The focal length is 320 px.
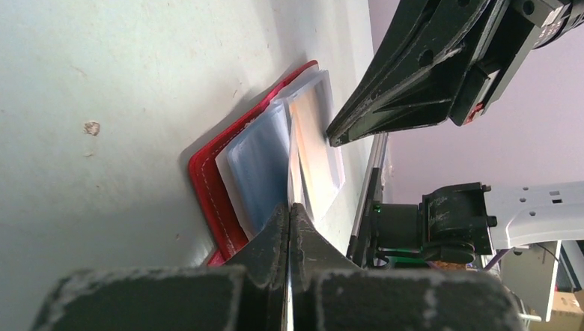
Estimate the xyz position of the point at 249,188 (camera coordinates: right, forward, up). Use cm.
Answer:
(-1.8, 13.6, -1.0)

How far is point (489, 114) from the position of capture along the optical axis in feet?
2.038

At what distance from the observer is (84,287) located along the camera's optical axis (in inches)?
1.27

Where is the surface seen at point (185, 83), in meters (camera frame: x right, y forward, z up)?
(-0.039, 0.119, 0.030)

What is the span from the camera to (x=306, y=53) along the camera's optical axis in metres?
0.242

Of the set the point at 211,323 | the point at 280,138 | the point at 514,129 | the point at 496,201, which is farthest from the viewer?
the point at 514,129

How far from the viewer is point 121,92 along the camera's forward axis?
0.094m

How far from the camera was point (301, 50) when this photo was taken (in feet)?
0.757

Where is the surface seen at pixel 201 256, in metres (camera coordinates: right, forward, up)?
(-0.035, 0.125, -0.036)

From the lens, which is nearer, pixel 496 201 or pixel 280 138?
pixel 280 138

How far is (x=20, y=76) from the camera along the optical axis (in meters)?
0.070

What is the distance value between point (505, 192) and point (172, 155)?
39.0 cm

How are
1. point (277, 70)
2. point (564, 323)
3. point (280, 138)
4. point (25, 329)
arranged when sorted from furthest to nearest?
point (564, 323)
point (277, 70)
point (280, 138)
point (25, 329)

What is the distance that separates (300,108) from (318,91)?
1.13 inches

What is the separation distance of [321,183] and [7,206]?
0.544 feet

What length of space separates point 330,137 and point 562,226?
29.2 cm

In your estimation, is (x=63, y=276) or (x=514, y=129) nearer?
(x=63, y=276)

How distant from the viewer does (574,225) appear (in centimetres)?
32.6

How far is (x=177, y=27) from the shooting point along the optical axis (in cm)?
11.5

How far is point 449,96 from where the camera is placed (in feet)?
0.663

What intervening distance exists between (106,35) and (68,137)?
3.1cm

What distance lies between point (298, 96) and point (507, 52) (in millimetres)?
115

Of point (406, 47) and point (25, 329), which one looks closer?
point (25, 329)
